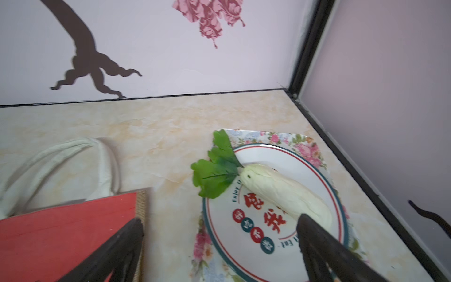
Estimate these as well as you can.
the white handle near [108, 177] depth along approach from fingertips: 15.8 cm.
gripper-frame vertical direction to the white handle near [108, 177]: Down.
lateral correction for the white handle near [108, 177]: Left.
